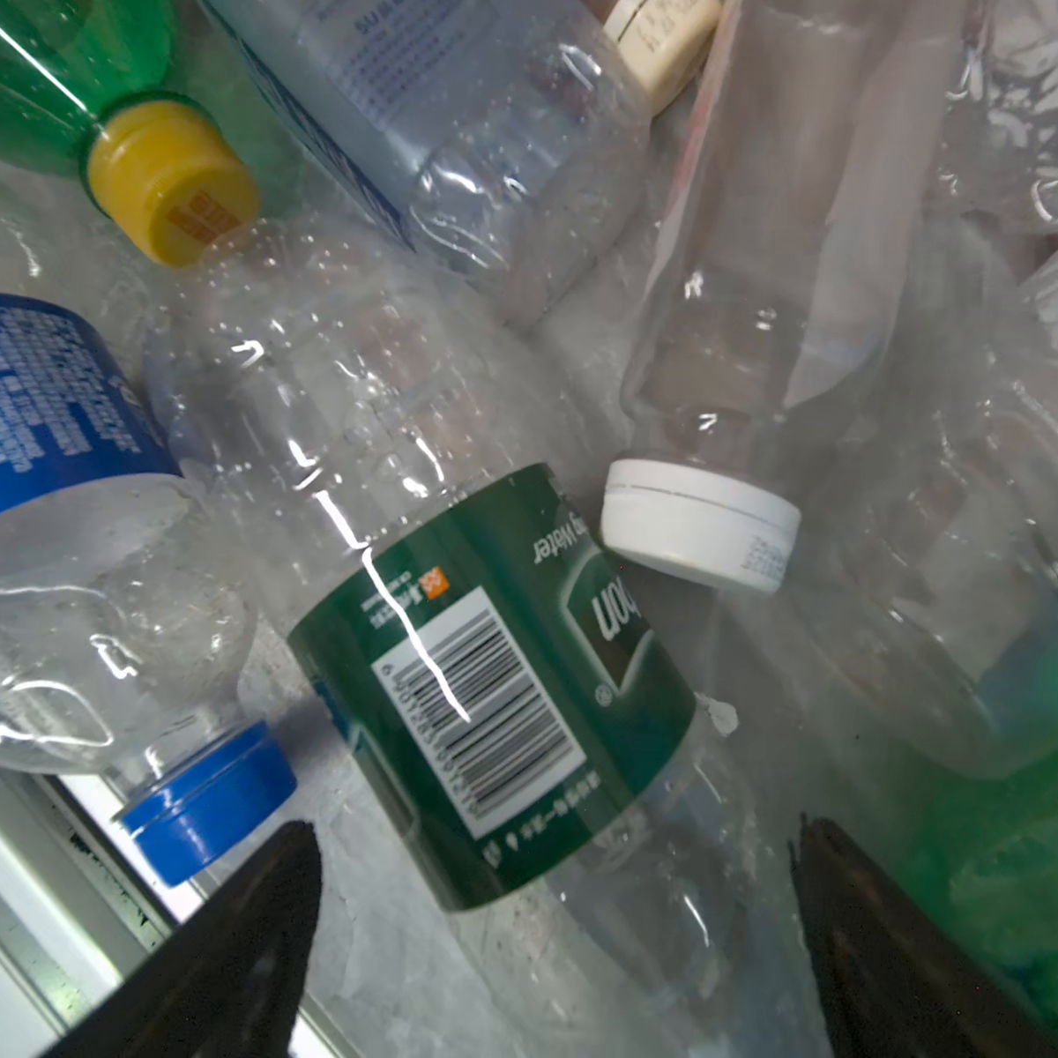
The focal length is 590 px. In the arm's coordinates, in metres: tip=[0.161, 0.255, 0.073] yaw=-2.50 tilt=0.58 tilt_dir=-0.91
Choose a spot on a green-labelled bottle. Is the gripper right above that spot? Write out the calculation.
Green-labelled bottle: pixel (492, 677)
Going straight down, the gripper lands at: (552, 852)
Offset right in the image: about -0.011 m
Offset up in the image: about 0.026 m
Image right, in the arm's axes = (cos(yaw), sin(yaw)) = (cos(-2.50), sin(-2.50)) = (-0.801, -0.598)
Image up, in the arm's axes = (-sin(yaw), cos(yaw)) = (0.598, -0.801)
Move = offset right * image right + offset up * image up = -0.011 * (-0.801, -0.598) + 0.026 * (0.598, -0.801) = (0.024, -0.014) m
Goal = tip + move = (0.161, 0.255) + (0.024, -0.014) = (0.185, 0.241) m
Distance to move = sqrt(0.024^2 + (-0.014)^2) = 0.028 m
Lined up (within 0.02 m)? 0.028 >= 0.02, so no
